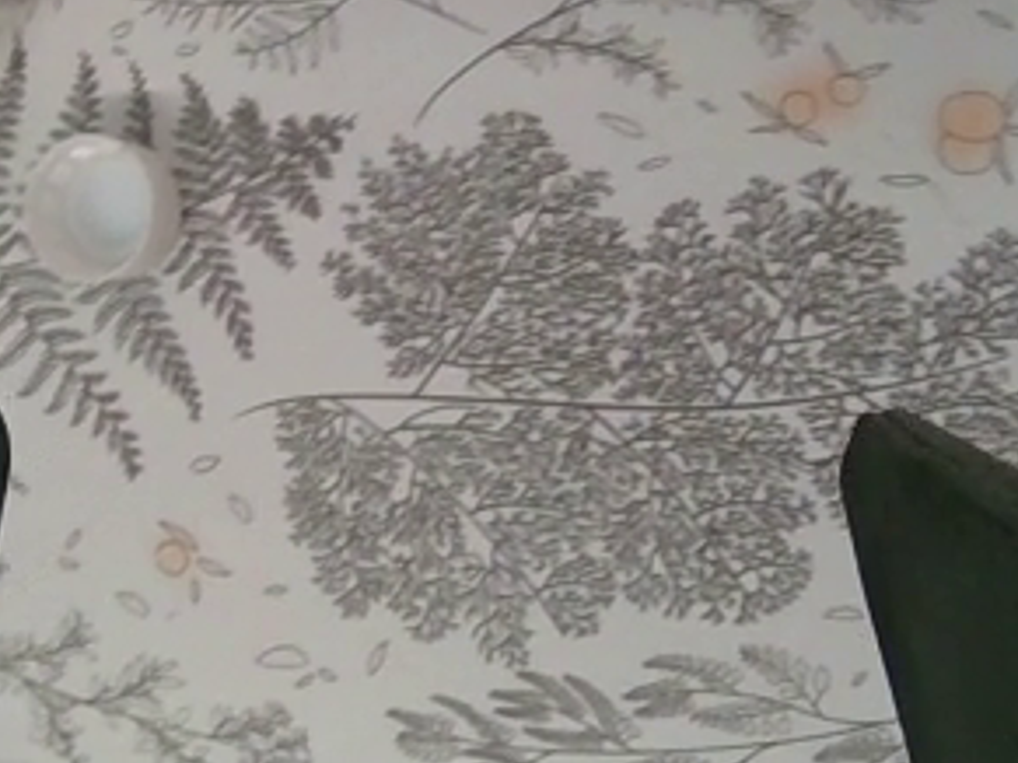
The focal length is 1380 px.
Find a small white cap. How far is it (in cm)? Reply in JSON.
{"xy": [99, 208], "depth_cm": 29.6}
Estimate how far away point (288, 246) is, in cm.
28.6
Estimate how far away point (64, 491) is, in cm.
30.2
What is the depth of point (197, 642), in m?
0.292
